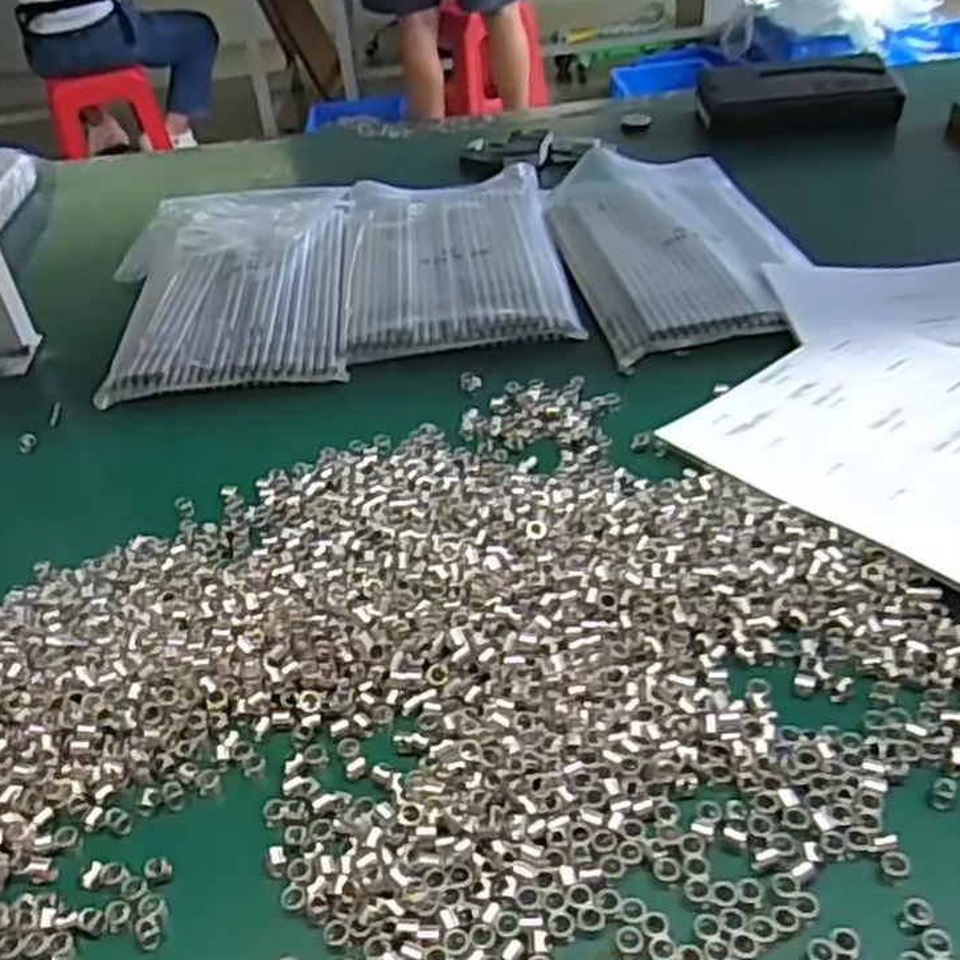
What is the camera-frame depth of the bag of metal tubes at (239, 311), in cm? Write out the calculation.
Edges: (117, 277), (344, 277)
Real span across the line of sight ≈ 19.3 cm
Span in the image = 344 - 117 = 227 px
Focal length ≈ 950 px
Distance from the camera = focal length × real span / span in the image = 950 × 19.3 / 227 = 80.8 cm
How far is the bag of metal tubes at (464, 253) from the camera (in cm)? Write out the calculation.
Edges: (343, 331), (587, 331)
Real span across the line of sight ≈ 21.4 cm
Span in the image = 587 - 343 = 244 px
Distance from the camera = focal length × real span / span in the image = 950 × 21.4 / 244 = 83.3 cm
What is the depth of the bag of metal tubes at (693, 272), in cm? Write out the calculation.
Edges: (562, 258), (807, 258)
Real span across the line of sight ≈ 20.9 cm
Span in the image = 807 - 562 = 245 px
Distance from the camera = focal length × real span / span in the image = 950 × 20.9 / 245 = 81.0 cm
